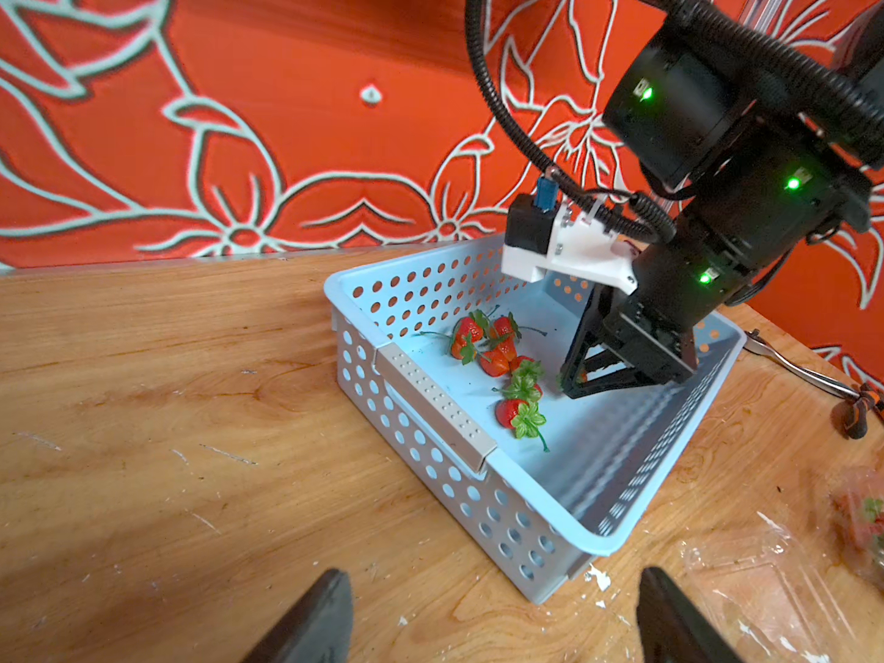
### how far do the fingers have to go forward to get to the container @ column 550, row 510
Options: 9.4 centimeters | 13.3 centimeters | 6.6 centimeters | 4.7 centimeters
6.6 centimeters

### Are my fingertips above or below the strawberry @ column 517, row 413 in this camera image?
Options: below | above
below

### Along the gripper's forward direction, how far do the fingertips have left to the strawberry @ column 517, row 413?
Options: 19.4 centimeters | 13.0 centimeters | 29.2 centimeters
19.4 centimeters

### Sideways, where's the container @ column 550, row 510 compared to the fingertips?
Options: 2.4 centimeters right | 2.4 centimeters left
2.4 centimeters right

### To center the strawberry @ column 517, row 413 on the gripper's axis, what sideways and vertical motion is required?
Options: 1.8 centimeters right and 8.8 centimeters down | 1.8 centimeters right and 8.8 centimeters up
1.8 centimeters right and 8.8 centimeters down

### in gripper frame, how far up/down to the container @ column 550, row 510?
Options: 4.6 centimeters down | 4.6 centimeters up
4.6 centimeters down

